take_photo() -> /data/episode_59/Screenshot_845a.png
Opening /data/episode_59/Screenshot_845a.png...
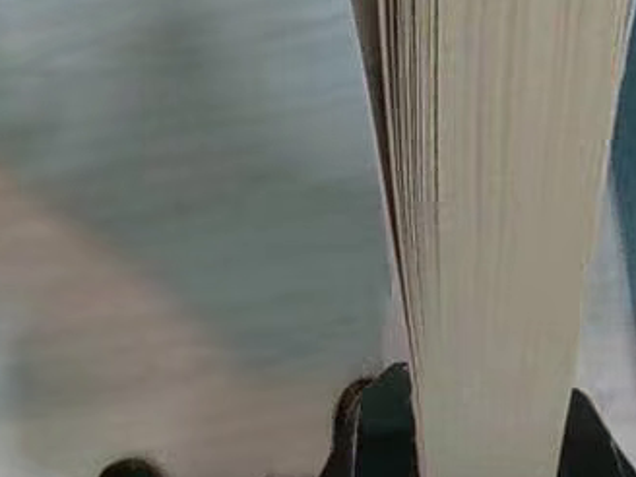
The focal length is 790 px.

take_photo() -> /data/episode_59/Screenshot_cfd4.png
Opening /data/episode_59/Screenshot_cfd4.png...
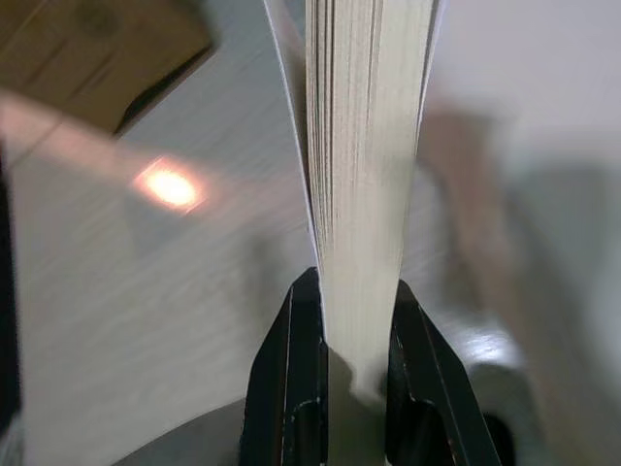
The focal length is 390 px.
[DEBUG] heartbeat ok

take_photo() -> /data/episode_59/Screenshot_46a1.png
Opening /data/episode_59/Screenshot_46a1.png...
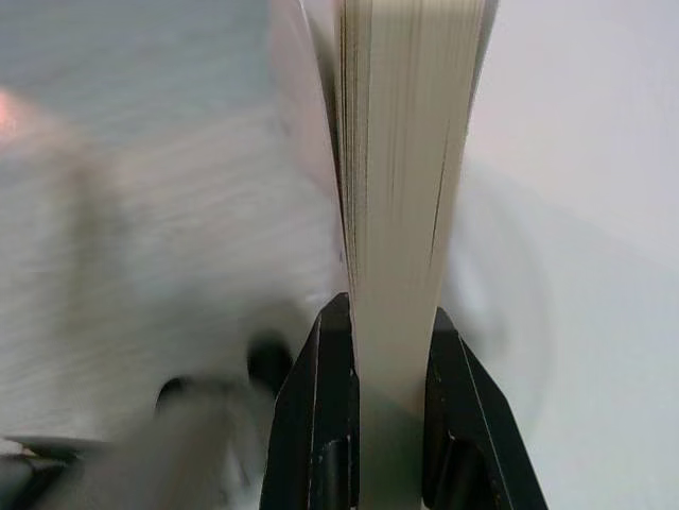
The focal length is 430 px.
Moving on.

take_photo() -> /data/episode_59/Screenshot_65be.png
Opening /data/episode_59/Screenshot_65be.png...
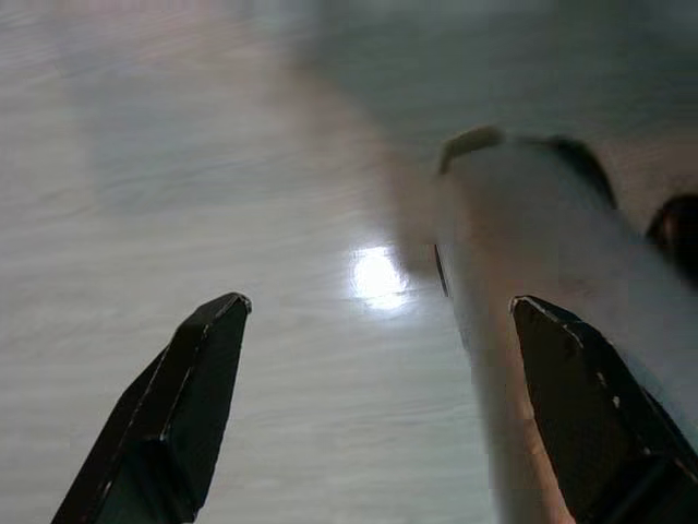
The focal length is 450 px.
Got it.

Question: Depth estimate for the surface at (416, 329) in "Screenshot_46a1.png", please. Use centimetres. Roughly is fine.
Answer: about 7cm

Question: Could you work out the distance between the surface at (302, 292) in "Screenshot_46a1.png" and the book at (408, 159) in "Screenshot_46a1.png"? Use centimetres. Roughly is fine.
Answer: about 62cm

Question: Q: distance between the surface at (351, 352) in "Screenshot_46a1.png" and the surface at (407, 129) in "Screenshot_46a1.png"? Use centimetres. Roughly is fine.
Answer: about 4cm

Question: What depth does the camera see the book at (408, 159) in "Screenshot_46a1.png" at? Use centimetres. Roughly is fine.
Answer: about 6cm

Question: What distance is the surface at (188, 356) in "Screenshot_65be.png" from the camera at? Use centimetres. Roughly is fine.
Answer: about 8cm

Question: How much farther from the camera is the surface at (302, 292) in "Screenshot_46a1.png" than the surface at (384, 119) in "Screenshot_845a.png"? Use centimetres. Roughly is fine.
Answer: 61cm

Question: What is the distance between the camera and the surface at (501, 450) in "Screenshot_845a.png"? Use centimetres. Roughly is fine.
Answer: about 7cm

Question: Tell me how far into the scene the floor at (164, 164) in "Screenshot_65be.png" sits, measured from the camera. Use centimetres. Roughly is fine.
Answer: about 54cm

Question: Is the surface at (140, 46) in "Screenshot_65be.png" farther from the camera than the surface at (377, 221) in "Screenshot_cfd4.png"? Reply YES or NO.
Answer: YES

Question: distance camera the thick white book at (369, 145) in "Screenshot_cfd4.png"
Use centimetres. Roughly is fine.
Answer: about 7cm

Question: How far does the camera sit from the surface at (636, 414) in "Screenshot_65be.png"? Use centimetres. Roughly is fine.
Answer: about 7cm

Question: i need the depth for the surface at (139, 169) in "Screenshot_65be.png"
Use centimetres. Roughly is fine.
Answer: about 54cm

